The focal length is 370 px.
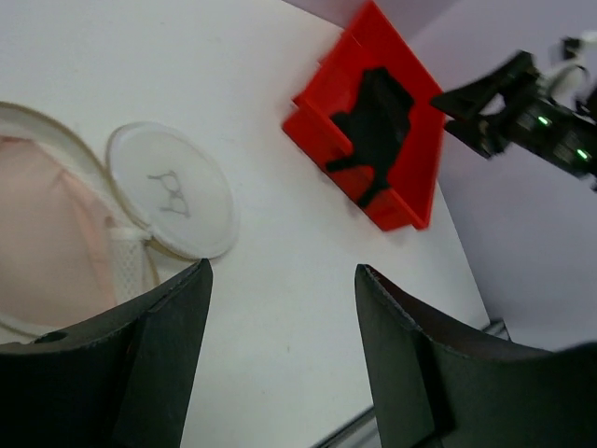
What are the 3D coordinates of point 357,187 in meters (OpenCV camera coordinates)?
(0.095, -0.061, 0.572)

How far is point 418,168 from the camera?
71.0 centimetres

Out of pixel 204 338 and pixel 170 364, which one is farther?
pixel 204 338

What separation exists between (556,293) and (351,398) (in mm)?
533

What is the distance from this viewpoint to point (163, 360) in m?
0.098

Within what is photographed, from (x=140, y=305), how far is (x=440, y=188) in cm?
89.2

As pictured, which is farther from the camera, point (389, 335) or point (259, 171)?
point (259, 171)

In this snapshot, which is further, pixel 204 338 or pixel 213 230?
pixel 213 230

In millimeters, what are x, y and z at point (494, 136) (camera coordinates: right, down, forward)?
(253, -115, 463)

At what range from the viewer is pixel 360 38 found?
31.58 inches

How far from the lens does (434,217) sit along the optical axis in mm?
773

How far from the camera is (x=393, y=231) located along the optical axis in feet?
2.157

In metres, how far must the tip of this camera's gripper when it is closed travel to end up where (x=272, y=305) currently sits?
0.302

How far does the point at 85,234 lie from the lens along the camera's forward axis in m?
0.258

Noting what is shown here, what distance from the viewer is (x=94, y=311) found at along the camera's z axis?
10.34 inches

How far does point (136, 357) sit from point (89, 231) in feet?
0.695

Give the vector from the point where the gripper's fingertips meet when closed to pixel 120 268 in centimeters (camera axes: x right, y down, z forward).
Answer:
(-12.5, 1.3, 12.1)

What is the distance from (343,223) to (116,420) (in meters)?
0.515

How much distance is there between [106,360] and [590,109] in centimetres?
49.1

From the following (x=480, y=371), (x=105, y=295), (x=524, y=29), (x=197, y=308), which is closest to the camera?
(x=480, y=371)

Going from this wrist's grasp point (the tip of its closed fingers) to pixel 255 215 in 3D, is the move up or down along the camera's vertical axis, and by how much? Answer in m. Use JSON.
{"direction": "up", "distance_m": 0.032}

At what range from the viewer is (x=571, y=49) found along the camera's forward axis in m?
0.438

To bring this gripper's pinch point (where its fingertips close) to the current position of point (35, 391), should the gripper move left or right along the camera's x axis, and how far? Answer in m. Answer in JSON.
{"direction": "left", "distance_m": 0.032}

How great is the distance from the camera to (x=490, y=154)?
19.50 inches

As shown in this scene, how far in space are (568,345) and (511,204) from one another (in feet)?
0.997

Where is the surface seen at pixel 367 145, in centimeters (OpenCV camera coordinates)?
(11.8, -13.7, 61.6)

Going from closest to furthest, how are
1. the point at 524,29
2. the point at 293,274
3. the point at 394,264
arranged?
the point at 293,274 < the point at 394,264 < the point at 524,29
